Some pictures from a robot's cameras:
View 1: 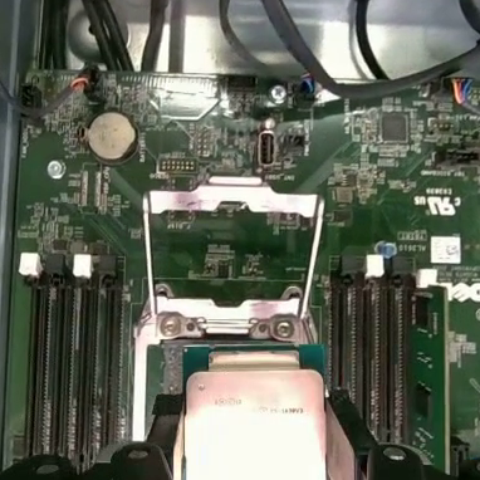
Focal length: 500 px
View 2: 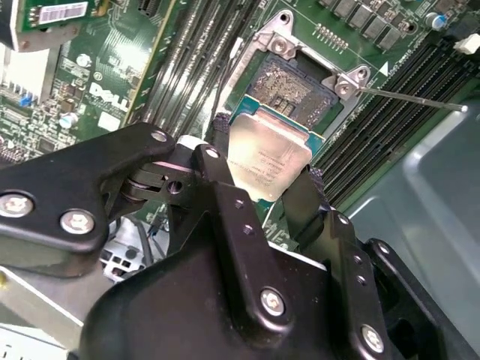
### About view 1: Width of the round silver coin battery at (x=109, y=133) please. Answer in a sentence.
The span of the round silver coin battery at (x=109, y=133) from edge to edge is 23 millimeters.

